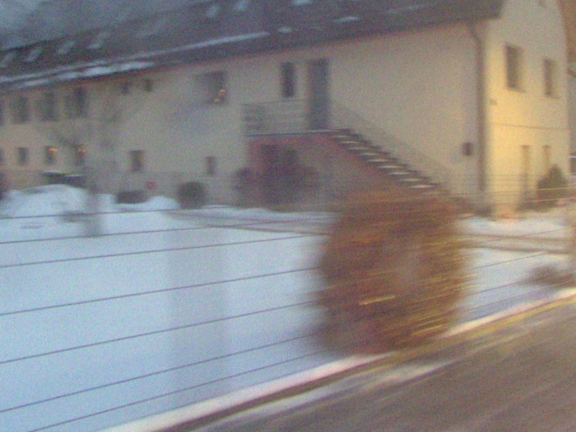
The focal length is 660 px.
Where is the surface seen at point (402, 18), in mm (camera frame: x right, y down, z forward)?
(3043, -5059, 17547)

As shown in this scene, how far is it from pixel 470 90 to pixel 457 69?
65 cm

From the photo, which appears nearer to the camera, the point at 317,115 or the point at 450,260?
the point at 450,260

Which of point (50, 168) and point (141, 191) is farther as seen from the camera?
point (50, 168)

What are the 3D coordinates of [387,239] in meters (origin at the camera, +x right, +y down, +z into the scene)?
(0.70, 0.16, 4.81)

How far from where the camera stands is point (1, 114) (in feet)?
98.8

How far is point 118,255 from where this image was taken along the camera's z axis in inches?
332

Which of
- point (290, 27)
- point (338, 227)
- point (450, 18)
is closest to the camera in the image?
point (338, 227)

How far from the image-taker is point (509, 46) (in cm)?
1849

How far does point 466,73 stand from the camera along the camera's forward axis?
17.2 m

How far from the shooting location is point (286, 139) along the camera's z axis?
19351mm

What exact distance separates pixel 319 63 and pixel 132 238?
13674 millimetres

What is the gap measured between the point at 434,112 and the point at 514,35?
3.05m

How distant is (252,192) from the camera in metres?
20.2

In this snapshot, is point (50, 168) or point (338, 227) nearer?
point (338, 227)

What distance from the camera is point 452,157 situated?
57.9 feet

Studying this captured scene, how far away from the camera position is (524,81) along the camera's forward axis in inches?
760

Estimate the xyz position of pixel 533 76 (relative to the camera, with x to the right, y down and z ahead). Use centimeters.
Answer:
(705, -391, 1951)

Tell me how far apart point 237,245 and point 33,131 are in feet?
73.5

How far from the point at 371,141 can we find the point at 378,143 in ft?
0.75

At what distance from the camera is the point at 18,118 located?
97.4ft

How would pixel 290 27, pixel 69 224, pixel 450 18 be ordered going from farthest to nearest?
pixel 290 27 > pixel 450 18 > pixel 69 224

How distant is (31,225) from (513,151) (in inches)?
492
